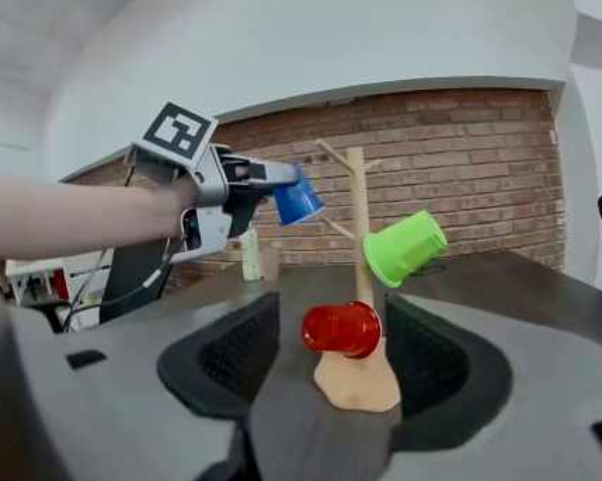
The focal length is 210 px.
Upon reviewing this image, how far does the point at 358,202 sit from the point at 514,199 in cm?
83.8

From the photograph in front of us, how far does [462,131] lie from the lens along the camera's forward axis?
1.984ft

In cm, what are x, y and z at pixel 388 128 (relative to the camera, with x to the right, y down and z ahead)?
(34.1, -43.3, 70.2)

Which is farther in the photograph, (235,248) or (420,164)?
(235,248)

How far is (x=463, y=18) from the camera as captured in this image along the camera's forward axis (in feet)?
1.215

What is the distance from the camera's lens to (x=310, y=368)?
34.6 cm

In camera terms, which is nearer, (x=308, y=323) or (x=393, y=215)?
(x=308, y=323)

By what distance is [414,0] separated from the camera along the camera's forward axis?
41.2 cm

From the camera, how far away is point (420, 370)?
78 millimetres

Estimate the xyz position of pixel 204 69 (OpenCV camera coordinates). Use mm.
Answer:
(-500, -786, 769)

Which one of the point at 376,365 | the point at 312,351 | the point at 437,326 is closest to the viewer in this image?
the point at 437,326

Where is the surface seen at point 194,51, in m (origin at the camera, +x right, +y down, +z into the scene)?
(-0.599, -0.934, 0.772)

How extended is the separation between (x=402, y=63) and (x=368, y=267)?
28.75 inches

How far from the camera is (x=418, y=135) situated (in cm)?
66.8

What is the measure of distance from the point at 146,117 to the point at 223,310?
55.72 inches

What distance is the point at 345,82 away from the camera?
59.5 cm

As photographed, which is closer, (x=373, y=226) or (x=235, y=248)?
(x=373, y=226)

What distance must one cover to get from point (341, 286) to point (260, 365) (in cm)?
59.5

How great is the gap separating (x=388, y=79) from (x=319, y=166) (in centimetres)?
43.1

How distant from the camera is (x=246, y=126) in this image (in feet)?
2.960

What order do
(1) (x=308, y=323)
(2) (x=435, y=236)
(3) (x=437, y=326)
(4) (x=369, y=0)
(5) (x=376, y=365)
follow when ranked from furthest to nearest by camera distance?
(4) (x=369, y=0)
(5) (x=376, y=365)
(1) (x=308, y=323)
(2) (x=435, y=236)
(3) (x=437, y=326)

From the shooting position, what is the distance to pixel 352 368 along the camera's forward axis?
31.7 centimetres

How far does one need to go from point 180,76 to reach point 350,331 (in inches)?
51.31
